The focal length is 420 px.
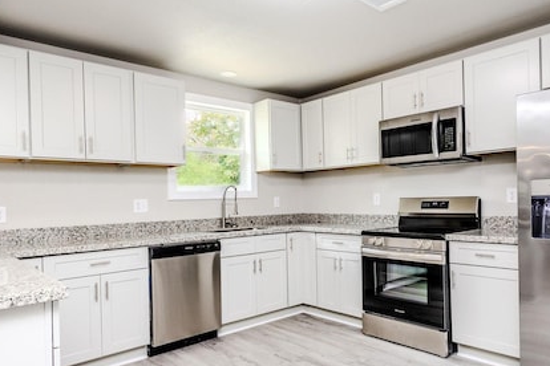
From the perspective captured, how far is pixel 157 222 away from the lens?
3.79 m

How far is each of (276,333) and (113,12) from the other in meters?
2.76

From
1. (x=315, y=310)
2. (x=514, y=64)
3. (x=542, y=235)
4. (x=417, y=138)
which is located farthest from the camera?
(x=315, y=310)

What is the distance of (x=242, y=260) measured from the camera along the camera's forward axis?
371cm

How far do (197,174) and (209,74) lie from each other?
97 cm

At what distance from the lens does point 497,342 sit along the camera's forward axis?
270cm

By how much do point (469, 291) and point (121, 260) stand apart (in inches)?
98.6

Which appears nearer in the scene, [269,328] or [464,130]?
[464,130]

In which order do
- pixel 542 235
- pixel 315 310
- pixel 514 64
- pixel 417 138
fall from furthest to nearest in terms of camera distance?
pixel 315 310 → pixel 417 138 → pixel 514 64 → pixel 542 235

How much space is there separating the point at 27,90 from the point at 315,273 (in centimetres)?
278

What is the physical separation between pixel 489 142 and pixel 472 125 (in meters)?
0.19

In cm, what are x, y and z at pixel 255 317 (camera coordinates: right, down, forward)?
(-17, 127, 384)

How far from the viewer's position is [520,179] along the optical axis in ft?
7.81

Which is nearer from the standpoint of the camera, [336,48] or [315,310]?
[336,48]

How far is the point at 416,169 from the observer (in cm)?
380

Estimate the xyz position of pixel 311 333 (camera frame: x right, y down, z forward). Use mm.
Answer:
(324, 1322, 3553)

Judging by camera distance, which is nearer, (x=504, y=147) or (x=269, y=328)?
(x=504, y=147)

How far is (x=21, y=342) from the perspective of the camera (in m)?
1.38

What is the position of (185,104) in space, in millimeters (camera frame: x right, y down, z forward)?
(-830, -732, 3995)

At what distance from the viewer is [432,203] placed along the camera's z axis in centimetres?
362

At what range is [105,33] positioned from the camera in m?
3.15

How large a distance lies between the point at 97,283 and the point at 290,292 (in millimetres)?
1822

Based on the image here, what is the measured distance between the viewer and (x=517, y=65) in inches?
112
